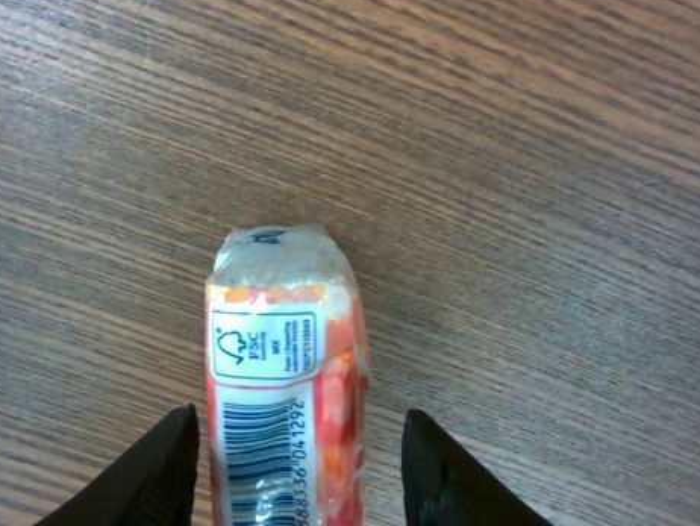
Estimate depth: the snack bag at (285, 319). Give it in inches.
Around 3.0 inches
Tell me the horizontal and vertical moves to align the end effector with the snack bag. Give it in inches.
0.1 inches left, 1.2 inches up
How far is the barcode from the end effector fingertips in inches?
Around 0.7 inches
